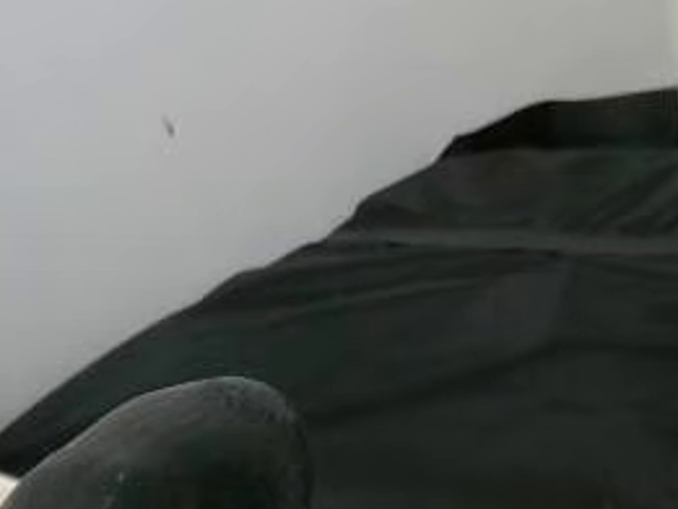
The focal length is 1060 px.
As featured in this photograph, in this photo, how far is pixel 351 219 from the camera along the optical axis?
737mm

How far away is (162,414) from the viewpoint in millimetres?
88

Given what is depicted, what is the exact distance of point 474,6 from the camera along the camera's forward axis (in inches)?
32.48

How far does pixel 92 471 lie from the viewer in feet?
0.253

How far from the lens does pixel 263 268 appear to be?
2.247 feet

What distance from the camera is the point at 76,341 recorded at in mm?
650

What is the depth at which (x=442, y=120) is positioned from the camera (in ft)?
2.663

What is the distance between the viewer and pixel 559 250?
0.560m

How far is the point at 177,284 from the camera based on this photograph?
0.692m
